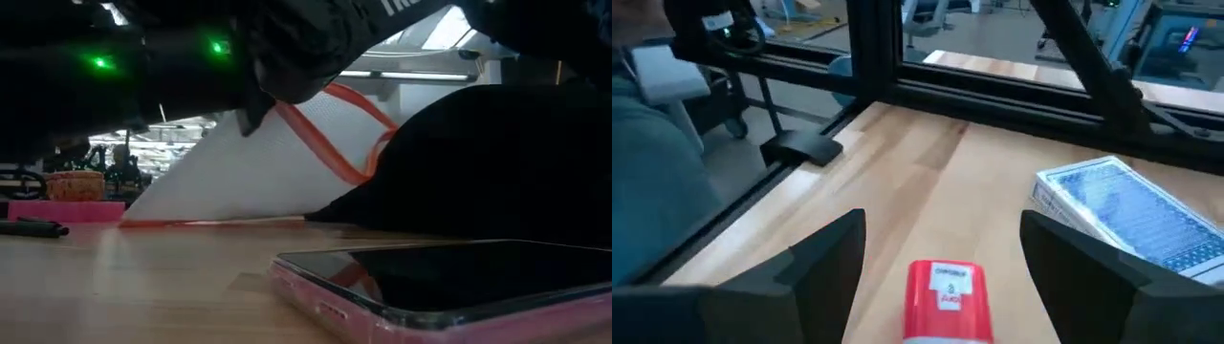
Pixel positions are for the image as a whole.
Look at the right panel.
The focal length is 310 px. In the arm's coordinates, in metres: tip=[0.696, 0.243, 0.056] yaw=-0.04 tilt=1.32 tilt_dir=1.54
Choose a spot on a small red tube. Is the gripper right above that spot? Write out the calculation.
Small red tube: pixel (946, 298)
Spot straight below the gripper: (943, 265)
Offset right in the picture ≈ 0.001 m
Offset up in the picture ≈ -0.013 m
Picture right, in the arm's axes = (cos(yaw), sin(yaw)) = (cos(-0.04), sin(-0.04)) = (0.999, -0.040)
Picture up, in the arm's axes = (-sin(yaw), cos(yaw)) = (0.040, 0.999)
Move = offset right × picture right + offset up × picture up = 0.001 × (0.999, -0.040) + (-0.013) × (0.040, 0.999) = (0.000, -0.013) m
New position = tip + move = (0.696, 0.243) + (0.000, -0.013) = (0.696, 0.230) m
Length of the move = √(0.000² + (-0.013)²) = 0.013 m
Lined up (within 0.02 m)? 0.013 < 0.02, so yes
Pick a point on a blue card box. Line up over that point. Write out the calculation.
Blue card box: pixel (1124, 212)
Spot straight below the gripper: (943, 265)
Offset right in the picture ≈ 0.104 m
Offset up in the picture ≈ 0.049 m
Picture right, in the arm's axes = (cos(yaw), sin(yaw)) = (cos(-0.04), sin(-0.04)) = (0.999, -0.040)
Picture up, in the arm's axes = (-sin(yaw), cos(yaw)) = (0.040, 0.999)
Move = offset right × picture right + offset up × picture up = 0.104 × (0.999, -0.040) + 0.049 × (0.040, 0.999) = (0.106, 0.045) m
New position = tip + move = (0.696, 0.243) + (0.106, 0.045) = (0.802, 0.288) m
Length of the move = √(0.106² + 0.045²) = 0.115 m
Lined up already (within 0.02 m)? 0.115 ≥ 0.02, so no
